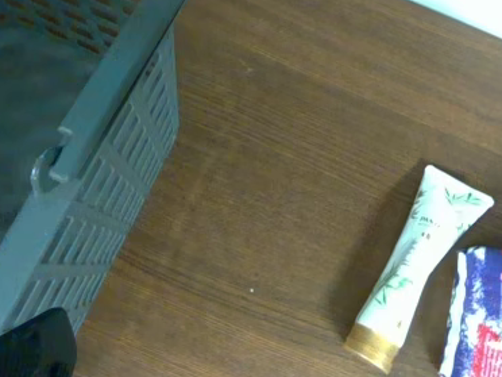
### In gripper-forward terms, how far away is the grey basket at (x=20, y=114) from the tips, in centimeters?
33.6 cm.

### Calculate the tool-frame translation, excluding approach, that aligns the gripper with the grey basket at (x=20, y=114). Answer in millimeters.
266 mm left, 60 mm down.

